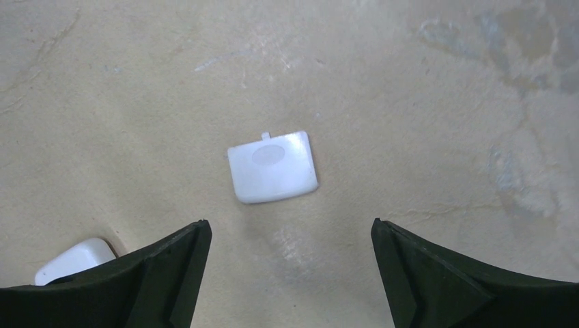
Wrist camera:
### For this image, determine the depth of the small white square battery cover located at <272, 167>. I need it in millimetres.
171 mm

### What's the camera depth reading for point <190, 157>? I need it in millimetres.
183 mm

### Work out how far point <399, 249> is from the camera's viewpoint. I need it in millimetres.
110 mm

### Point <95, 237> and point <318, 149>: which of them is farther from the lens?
point <95, 237>

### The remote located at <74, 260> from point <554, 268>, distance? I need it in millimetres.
283 mm

